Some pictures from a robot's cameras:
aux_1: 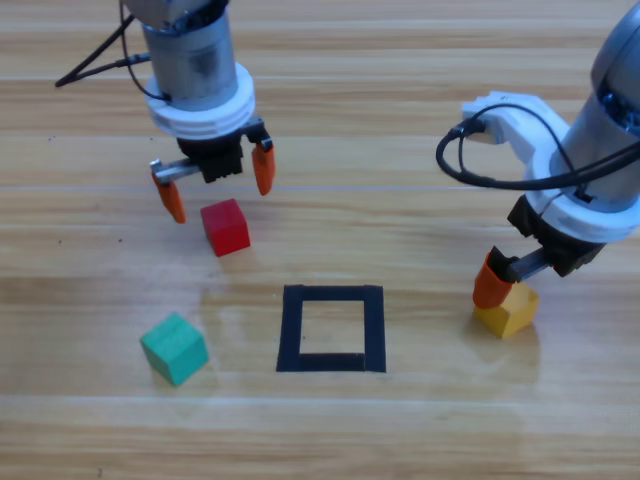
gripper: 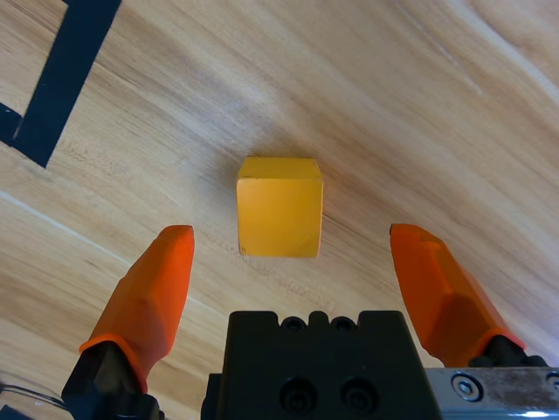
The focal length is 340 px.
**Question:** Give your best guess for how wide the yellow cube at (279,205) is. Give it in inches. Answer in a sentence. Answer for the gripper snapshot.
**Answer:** To grasp the yellow cube at (279,205), the gripper must open about 1.5 inches.

